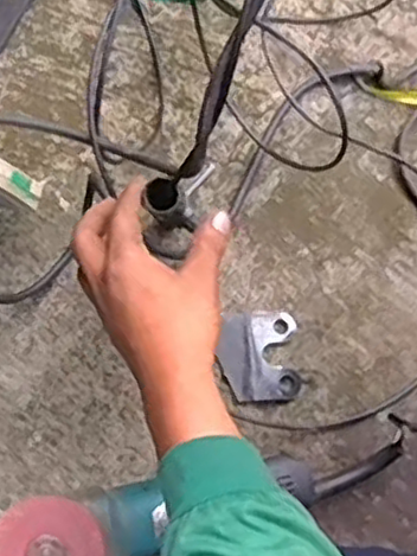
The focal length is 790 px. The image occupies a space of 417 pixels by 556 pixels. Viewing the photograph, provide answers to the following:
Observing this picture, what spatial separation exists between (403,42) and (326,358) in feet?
1.12

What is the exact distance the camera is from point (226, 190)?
0.77m

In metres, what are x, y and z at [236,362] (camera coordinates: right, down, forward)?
(0.025, 0.078, 0.730)

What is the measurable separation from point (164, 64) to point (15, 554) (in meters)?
0.49

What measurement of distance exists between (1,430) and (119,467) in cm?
10.9

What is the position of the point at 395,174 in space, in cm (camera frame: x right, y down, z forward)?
(18.0, -9.8, 80.3)

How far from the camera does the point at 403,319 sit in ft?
2.53

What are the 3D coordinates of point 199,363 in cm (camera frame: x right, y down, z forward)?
(-0.6, 5.3, 49.1)

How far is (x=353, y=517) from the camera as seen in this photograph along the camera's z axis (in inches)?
28.18

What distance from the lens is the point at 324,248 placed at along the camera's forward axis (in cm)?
77.6

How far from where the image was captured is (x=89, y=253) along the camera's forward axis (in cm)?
55.1

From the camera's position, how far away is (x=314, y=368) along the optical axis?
0.75m

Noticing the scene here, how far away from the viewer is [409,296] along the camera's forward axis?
30.65 inches

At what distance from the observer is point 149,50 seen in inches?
31.70

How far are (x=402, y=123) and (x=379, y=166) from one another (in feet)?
0.18

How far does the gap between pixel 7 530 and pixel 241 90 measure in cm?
47.5

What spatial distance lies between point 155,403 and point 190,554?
3.89 inches

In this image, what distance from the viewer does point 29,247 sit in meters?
0.73
